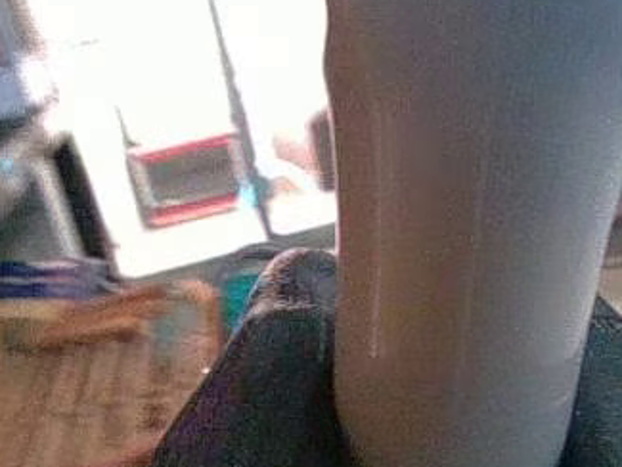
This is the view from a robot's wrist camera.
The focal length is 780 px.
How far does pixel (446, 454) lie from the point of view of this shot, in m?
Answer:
0.059 metres.
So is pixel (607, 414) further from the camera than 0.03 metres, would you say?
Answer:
Yep.
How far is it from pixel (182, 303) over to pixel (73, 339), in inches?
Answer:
5.6 inches.
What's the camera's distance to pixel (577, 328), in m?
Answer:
0.056 metres.
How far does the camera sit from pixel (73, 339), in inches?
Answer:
38.6 inches.
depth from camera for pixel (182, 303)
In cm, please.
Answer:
103.5 centimetres.
